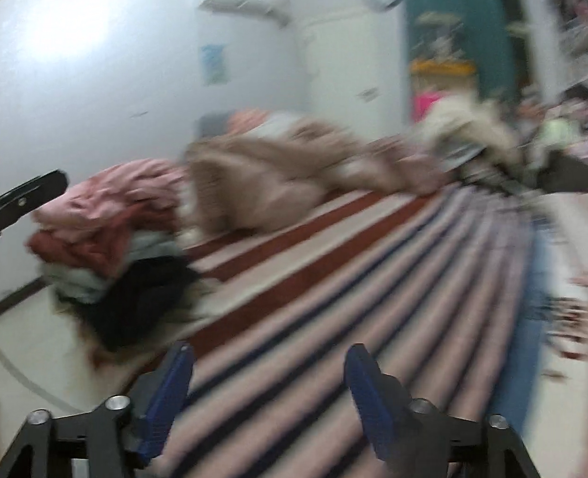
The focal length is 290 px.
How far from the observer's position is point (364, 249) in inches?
27.61

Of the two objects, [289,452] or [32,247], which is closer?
[289,452]

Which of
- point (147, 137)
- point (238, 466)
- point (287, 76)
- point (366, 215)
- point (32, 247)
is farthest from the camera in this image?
point (287, 76)

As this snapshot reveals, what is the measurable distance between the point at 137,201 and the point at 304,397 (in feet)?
1.257

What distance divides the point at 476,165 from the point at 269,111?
2229 mm

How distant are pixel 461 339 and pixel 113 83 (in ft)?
8.215

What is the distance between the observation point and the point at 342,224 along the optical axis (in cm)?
83.7

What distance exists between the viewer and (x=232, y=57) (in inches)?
96.84

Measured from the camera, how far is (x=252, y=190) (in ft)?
2.408

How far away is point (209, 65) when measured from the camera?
2.296 meters

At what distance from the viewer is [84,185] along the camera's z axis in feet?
1.286

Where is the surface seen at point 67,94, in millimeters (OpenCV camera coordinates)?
(-1573, -1127, 1417)

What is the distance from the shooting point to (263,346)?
43.0 centimetres

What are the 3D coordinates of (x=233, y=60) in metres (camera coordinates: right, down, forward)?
(-0.551, -1.827, 2.480)

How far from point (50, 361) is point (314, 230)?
1402 mm

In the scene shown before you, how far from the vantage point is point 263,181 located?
769 mm

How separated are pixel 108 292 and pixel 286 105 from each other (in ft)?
10.704

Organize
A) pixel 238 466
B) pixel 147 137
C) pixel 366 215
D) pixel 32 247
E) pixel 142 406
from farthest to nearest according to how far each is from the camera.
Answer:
pixel 147 137
pixel 366 215
pixel 32 247
pixel 238 466
pixel 142 406

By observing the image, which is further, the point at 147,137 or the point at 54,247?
the point at 147,137

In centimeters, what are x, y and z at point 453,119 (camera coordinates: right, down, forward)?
(96.8, -73.8, 144.6)

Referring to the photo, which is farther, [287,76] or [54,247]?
[287,76]

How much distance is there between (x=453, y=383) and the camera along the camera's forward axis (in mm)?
333

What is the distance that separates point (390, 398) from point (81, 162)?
2.305 meters
